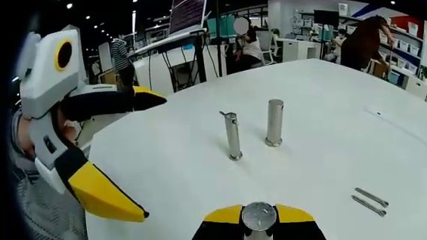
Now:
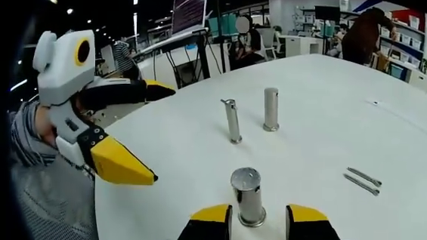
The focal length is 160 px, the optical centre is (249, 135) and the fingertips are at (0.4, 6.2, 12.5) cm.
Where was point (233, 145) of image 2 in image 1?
[232, 161]
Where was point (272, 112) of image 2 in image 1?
[276, 126]
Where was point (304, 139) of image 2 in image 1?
[308, 155]
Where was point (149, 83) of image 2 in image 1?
[137, 90]
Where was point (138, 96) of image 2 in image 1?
[125, 106]
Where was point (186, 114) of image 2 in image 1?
[180, 123]
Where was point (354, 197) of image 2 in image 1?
[361, 218]
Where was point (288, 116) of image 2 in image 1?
[291, 127]
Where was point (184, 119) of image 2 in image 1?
[178, 129]
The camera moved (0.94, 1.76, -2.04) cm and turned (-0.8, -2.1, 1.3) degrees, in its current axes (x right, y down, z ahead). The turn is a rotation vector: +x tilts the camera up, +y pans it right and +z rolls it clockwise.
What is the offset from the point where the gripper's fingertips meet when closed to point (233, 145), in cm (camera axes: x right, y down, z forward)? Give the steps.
Same point in image 1: (232, 161)
Lens distortion: small
Corrected for the turn = (232, 161) rotated by (0.8, 2.1, -1.3) degrees = (239, 159)
Disparity in y = 159 - 145 = 14 px
Pixels from centre = 159 - 135 = 24 px
Depth = (focal length · move down - pixels from centre · move ahead) / disparity = (160 · 1.76 - 24 · (-2.04)) / 14 = (281.6 - (-48.96)) / 14 = 330.56 / 14 = 23.6 cm
Right of the camera = (x - centre x) · depth / focal length = (233 - 249) · 23.6 / 160 = -2.4 cm
Down from the camera = (y - centre y) · depth / focal length = (145 - 135) · 23.6 / 160 = 1.5 cm
From the fingertips = (right, down, depth) - fingertips = (-2.4, 1.5, 23.6) - (0.4, 6.2, 12.5) = (-2.8, -4.7, 11.1) cm
Between the fingers? no
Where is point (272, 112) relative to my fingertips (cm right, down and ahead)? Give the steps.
Same point in image 1: (276, 126)
Lens distortion: small
Corrected for the turn = (276, 126) rotated by (0.8, 2.1, -1.3) degrees = (282, 123)
Disparity in y = 123 - 112 = 11 px
Pixels from centre = 123 - 135 = -12 px
Depth = (focal length · move down - pixels from centre · move ahead) / disparity = (160 · 1.76 - (-12) · (-2.04)) / 11 = (281.6 - 24.48) / 11 = 257.12 / 11 = 23.4 cm
Right of the camera = (x - centre x) · depth / focal length = (272 - 249) · 23.4 / 160 = 3.4 cm
Down from the camera = (y - centre y) · depth / focal length = (112 - 135) · 23.4 / 160 = -3.4 cm
From the fingertips = (right, down, depth) - fingertips = (3.4, -3.4, 23.4) - (0.4, 6.2, 12.5) = (3.0, -9.6, 10.9) cm
Between the fingers? no
